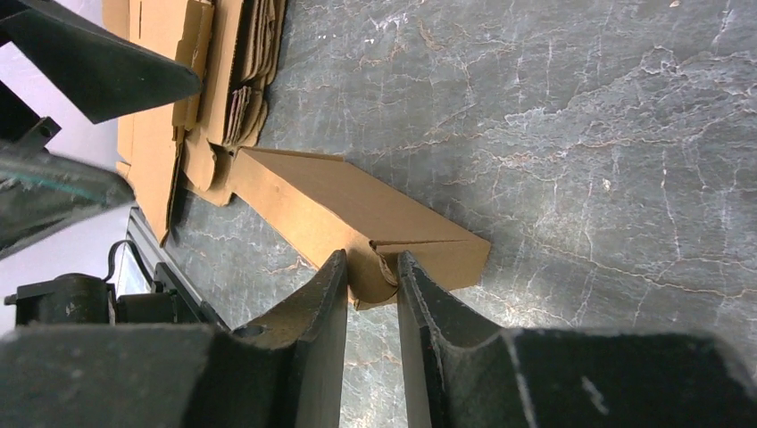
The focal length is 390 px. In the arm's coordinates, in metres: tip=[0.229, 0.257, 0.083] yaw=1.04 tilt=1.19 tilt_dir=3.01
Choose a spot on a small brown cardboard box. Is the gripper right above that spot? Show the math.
Small brown cardboard box: at (329, 207)
Going straight down, the gripper lands at: (372, 258)
Offset right in the image ≈ -0.023 m
Offset up in the image ≈ 0.023 m
Image right, in the arm's axes = (cos(yaw), sin(yaw)) = (cos(1.04), sin(1.04)) = (0.506, 0.862)
Image up, in the arm's axes = (-sin(yaw), cos(yaw)) = (-0.862, 0.506)
Move = offset right · image right + offset up · image up = -0.023 · (0.506, 0.862) + 0.023 · (-0.862, 0.506) = (-0.031, -0.008) m
New position = tip + move = (0.229, 0.257) + (-0.031, -0.008) = (0.198, 0.249) m
Distance to move = √((-0.031)² + (-0.008)²) = 0.032 m
Lined up (within 0.02 m)? 0.032 ≥ 0.02, so no
